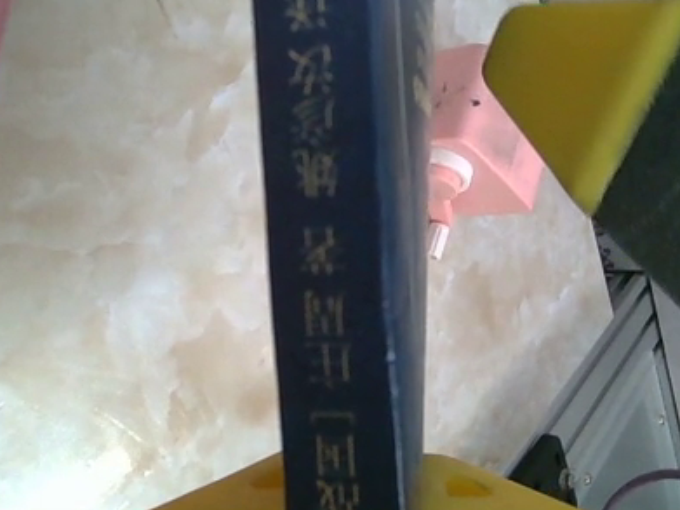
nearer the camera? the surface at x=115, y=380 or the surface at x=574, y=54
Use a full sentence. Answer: Comparing the surface at x=115, y=380 with the surface at x=574, y=54, the nearer to the camera is the surface at x=574, y=54.
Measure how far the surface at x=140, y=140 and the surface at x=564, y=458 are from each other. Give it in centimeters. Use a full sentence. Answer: The 3D distance between the surface at x=140, y=140 and the surface at x=564, y=458 comes to 37.1 centimeters.
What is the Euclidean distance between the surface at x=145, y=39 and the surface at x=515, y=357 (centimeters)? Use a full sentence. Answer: Taking depth into account, the surface at x=145, y=39 and the surface at x=515, y=357 are 30.9 centimeters apart.
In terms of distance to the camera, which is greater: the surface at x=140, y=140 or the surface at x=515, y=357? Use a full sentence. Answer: Of the surface at x=140, y=140 and the surface at x=515, y=357, the one farther from the camera is the surface at x=515, y=357.
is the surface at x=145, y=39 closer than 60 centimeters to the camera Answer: Yes
